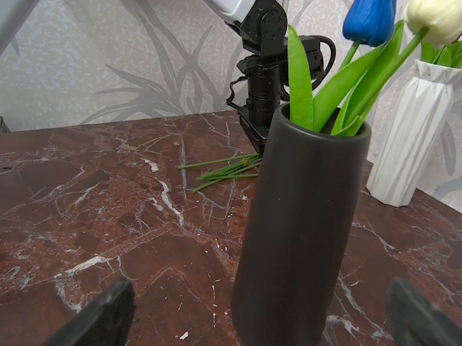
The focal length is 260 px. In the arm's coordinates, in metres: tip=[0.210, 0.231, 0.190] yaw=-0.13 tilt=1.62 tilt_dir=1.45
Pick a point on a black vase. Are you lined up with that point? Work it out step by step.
Black vase: at (310, 174)
Where the gripper would land if lowered straight down: below the image
Error right in the image ≈ 0.037 m
Error up in the image ≈ 0.081 m
Image right, in the arm's axes = (cos(yaw), sin(yaw)) = (cos(-0.13), sin(-0.13)) = (0.992, -0.130)
Image up, in the arm's axes = (-sin(yaw), cos(yaw)) = (0.130, 0.992)
Move = error right × image right + error up × image up = 0.037 × (0.992, -0.130) + 0.081 × (0.130, 0.992) = (0.047, 0.076) m
Target = tip + move = (0.210, 0.231) + (0.047, 0.076) = (0.257, 0.307) m
Distance to move = √(0.047² + 0.076²) = 0.089 m
Lined up (within 0.02 m)? 0.089 ≥ 0.02, so no
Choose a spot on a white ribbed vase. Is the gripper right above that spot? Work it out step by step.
White ribbed vase: at (425, 99)
Where the gripper would land if lowered straight down: below the image
Error right in the image ≈ 0.272 m
Error up in the image ≈ 0.335 m
Image right, in the arm's axes = (cos(yaw), sin(yaw)) = (cos(-0.13), sin(-0.13)) = (0.992, -0.130)
Image up, in the arm's axes = (-sin(yaw), cos(yaw)) = (0.130, 0.992)
Move = error right × image right + error up × image up = 0.272 × (0.992, -0.130) + 0.335 × (0.130, 0.992) = (0.313, 0.297) m
Target = tip + move = (0.210, 0.231) + (0.313, 0.297) = (0.523, 0.528) m
Distance to move = √(0.313² + 0.297²) = 0.431 m
Lined up (within 0.02 m)? 0.431 ≥ 0.02, so no
